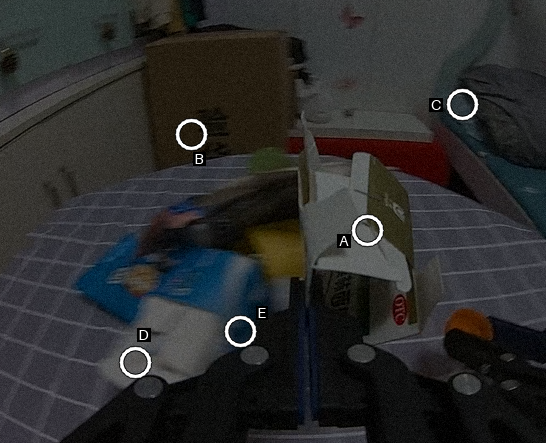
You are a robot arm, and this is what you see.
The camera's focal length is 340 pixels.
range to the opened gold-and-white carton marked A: 4 inches
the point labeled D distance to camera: 6 inches
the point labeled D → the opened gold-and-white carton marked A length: 5 inches
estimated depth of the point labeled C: 56 inches
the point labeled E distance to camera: 8 inches
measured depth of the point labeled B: 43 inches
